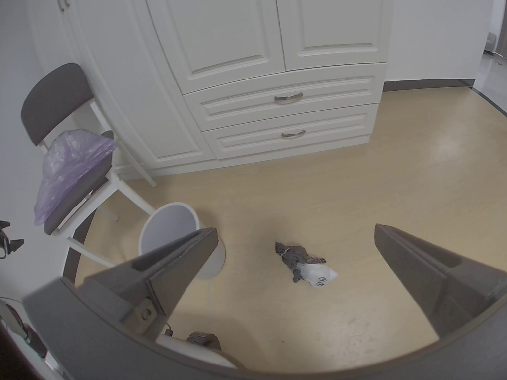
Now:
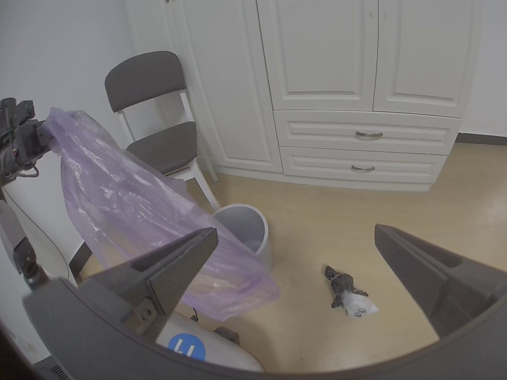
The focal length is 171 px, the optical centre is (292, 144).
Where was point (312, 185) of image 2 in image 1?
[249, 163]
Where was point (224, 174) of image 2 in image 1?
[161, 176]
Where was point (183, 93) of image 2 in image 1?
[92, 103]
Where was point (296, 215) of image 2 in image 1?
[239, 198]
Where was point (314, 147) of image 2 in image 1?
[237, 123]
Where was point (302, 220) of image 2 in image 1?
[245, 202]
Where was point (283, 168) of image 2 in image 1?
[214, 153]
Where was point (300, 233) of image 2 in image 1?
[246, 216]
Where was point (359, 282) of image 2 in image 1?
[314, 250]
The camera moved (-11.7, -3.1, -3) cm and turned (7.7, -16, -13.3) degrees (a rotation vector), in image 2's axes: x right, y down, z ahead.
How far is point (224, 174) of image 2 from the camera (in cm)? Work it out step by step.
Match in image 1: (161, 176)
Lens distortion: too large to triangulate
Depth ~ 105.9 cm
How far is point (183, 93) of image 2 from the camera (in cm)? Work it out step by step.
Match in image 1: (92, 103)
Lens distortion: too large to triangulate
Depth ~ 71.3 cm
